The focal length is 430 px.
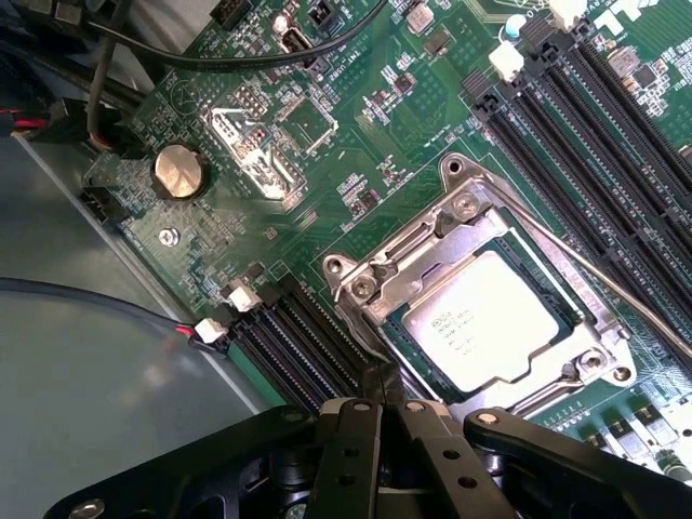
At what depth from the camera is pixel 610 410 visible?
0.152 m

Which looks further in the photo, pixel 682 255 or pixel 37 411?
pixel 682 255

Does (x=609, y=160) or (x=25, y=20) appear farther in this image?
(x=25, y=20)

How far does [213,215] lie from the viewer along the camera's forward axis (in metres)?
0.167

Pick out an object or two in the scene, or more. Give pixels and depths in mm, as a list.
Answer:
- processor socket (362, 283): 155 mm
- thin retaining lever (622, 293): 113 mm
- cpu (481, 318): 146 mm
- motherboard (357, 142): 150 mm

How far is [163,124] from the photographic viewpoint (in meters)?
0.162

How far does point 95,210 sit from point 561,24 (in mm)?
171

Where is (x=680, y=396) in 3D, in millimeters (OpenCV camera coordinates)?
(117, 46, 146)

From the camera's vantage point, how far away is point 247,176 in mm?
160

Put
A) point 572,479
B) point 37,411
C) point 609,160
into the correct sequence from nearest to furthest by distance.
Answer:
point 572,479 < point 37,411 < point 609,160

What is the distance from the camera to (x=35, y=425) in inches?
4.27

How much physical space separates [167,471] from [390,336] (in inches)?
3.69

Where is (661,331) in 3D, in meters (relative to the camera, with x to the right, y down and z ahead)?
(0.105, 0.022, 0.140)

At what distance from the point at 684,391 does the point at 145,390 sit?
0.186 meters

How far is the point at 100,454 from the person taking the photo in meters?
0.117

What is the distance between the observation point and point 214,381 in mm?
170

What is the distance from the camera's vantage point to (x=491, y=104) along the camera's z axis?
126 mm

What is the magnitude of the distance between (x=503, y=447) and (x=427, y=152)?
0.310 ft
